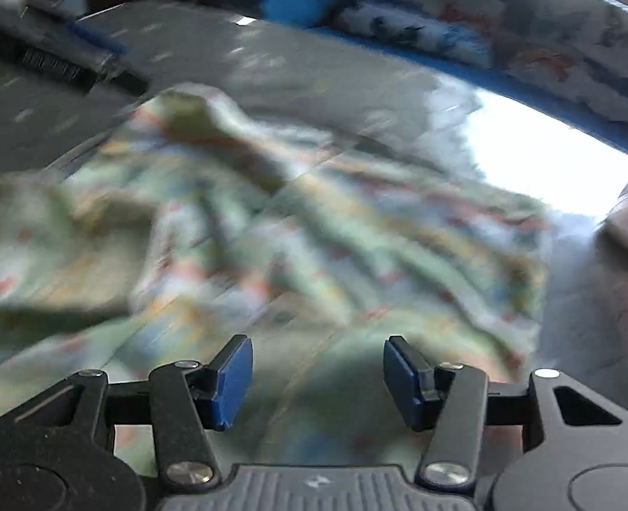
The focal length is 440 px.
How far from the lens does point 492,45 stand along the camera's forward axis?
1.442 m

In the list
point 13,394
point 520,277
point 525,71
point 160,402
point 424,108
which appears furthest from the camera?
point 525,71

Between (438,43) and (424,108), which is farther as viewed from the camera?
(438,43)

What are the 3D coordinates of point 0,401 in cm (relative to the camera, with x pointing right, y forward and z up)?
(-14.2, 15.3, -6.8)

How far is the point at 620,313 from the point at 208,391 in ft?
0.868

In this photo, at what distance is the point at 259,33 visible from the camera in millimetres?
537

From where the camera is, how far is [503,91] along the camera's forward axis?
127.1 centimetres

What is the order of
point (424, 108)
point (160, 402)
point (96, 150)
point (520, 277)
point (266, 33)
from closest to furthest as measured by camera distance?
point (160, 402)
point (520, 277)
point (96, 150)
point (424, 108)
point (266, 33)

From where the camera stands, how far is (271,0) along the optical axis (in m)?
1.274

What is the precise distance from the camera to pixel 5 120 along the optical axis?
363mm

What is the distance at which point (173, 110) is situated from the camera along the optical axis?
1.136 feet

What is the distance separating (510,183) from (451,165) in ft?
0.166

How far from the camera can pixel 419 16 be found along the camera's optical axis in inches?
56.97

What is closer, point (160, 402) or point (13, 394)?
point (160, 402)

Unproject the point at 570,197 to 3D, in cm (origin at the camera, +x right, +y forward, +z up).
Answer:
(21.4, 31.8, 4.6)

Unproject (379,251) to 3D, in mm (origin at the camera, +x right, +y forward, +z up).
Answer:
(39, 261, 2)

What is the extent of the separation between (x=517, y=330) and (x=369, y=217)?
0.387 ft

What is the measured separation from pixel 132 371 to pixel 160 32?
0.536 meters

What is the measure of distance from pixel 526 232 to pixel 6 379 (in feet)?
1.072

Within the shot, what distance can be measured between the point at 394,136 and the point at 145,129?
21.3cm

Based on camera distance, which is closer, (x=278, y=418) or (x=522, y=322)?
(x=278, y=418)

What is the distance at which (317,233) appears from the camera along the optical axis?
0.884ft

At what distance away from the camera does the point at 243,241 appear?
0.260 metres
